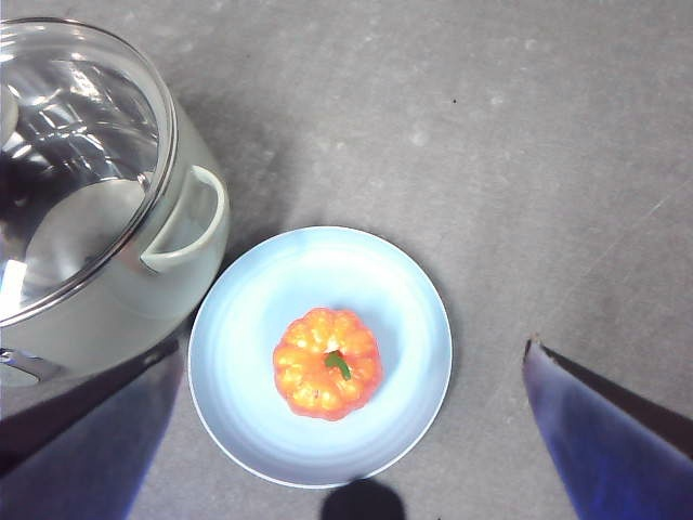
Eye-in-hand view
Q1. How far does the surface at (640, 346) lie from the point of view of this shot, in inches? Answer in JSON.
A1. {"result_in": 15}

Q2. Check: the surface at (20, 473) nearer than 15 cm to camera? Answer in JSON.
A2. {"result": true}

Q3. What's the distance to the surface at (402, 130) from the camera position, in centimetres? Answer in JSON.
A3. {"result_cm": 47}

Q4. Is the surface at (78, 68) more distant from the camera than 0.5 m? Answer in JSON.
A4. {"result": false}

